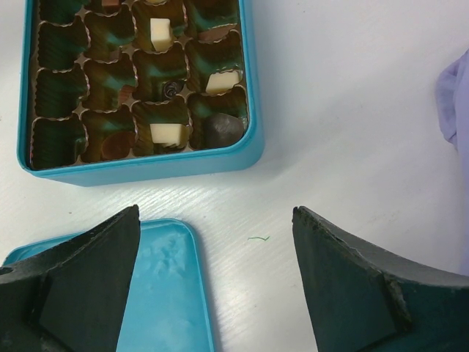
Suppose the white block located at (160, 23) gets flicked horizontally so it crosses the whole picture before leaving. Does it go right or left? Right.
Scanning sideways across the image, starting from which edge, left or right, would the white block located at (160, 23) turn up later? Right.
